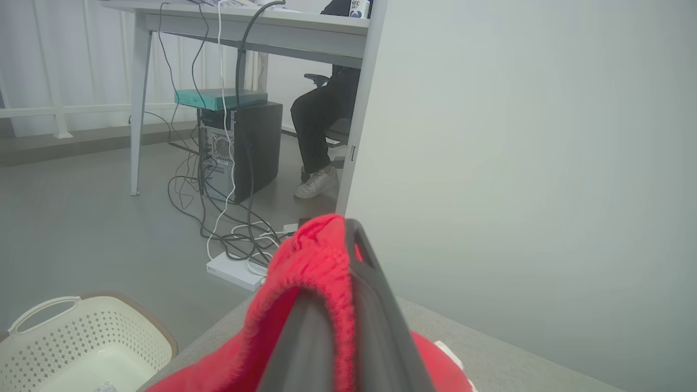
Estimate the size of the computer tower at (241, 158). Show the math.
True span: about 44.8 cm
Edges: (240, 107), (242, 201)
Span in the image = sqrt((242 - 240)^2 + (201 - 107)^2) = 94 px
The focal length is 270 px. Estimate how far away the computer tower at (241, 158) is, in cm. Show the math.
Depth = focal length * true span / span in the image = 270 * 44.8 / 94 = 128.7 cm
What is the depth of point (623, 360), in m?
0.514
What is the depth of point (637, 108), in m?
0.397
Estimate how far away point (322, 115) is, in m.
1.458
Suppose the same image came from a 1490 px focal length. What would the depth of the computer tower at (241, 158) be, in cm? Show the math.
Depth = focal length * true span / span in the image = 1490 * 44.8 / 94 = 710.1 cm
